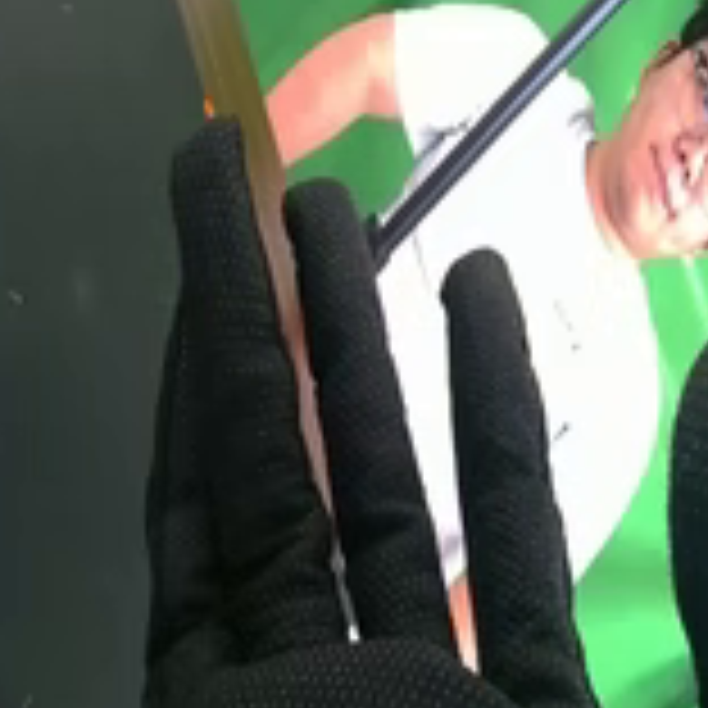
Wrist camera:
Looking at this photo, what's the depth of the spot at [102, 360] (meters)? Leave out the unit. 0.251
From this vantage point, how far off is the spot at [65, 560] (meters)? Leave out the unit. 0.204
What distance separates the spot at [669, 374] from the camera (meters)? Leave out the unit. 1.151
What depth would a depth sensor at the camera report for the spot at [124, 501] (meters)? Leave out the unit. 0.238
what depth is the spot at [74, 397] at
Give it in meters. Leave out the unit. 0.230
